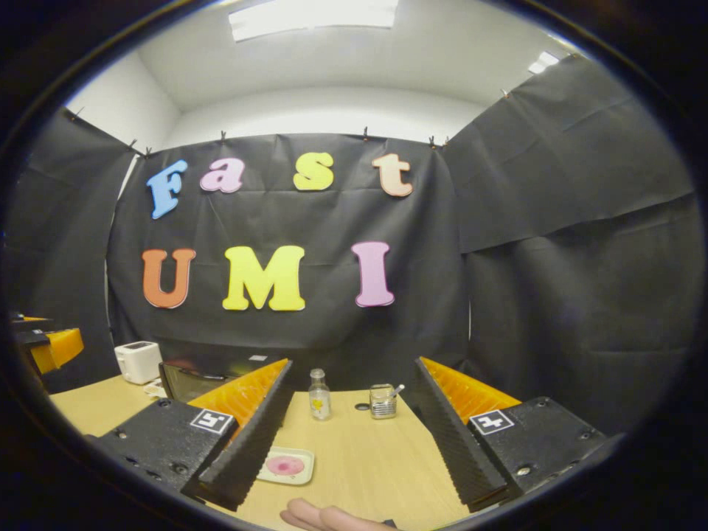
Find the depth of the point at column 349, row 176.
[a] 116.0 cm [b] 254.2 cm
a
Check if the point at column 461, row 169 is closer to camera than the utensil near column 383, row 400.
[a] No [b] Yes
a
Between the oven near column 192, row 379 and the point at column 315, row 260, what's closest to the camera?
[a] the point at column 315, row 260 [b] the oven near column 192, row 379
b
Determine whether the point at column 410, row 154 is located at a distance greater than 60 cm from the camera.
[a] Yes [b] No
a
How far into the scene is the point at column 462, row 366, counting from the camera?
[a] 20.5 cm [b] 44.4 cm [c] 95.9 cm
c
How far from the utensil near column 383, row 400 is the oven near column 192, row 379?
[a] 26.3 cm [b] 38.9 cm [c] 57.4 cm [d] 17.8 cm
c
